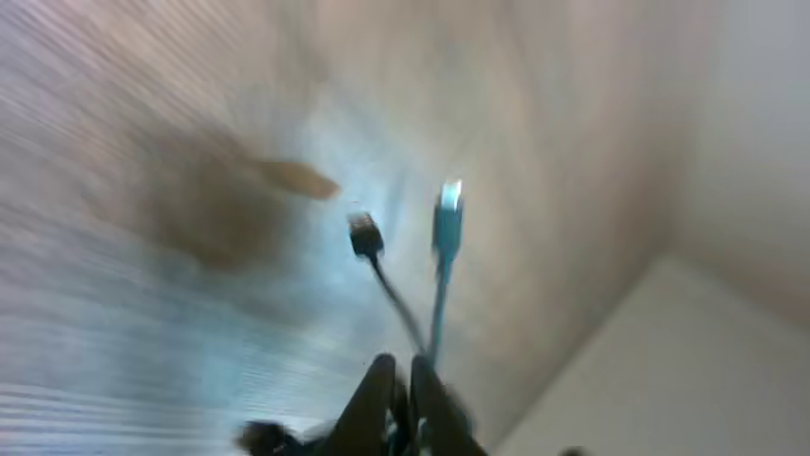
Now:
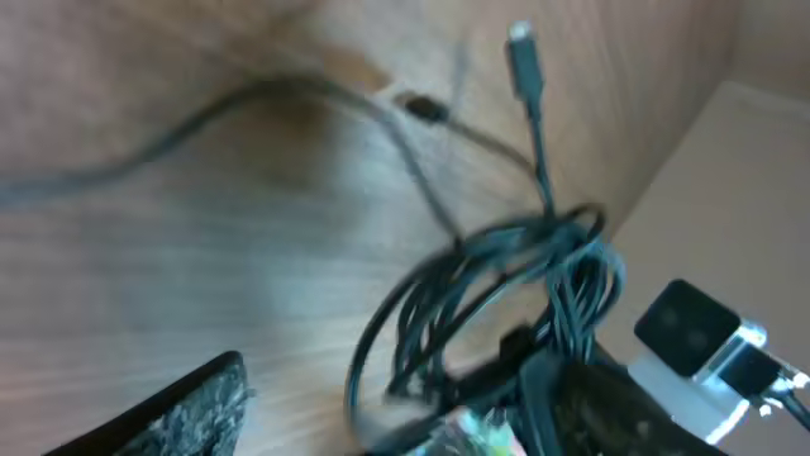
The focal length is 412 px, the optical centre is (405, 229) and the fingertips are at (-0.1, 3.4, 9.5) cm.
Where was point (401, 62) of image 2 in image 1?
[350, 178]
